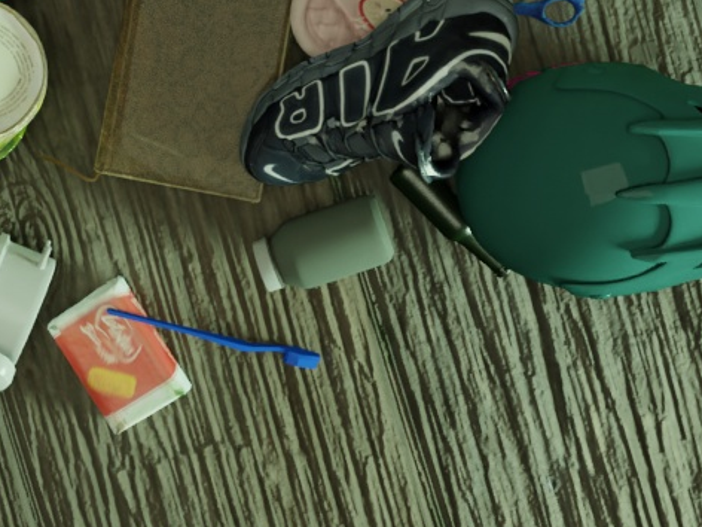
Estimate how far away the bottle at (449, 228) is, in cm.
113.2
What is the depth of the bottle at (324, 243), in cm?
113.2
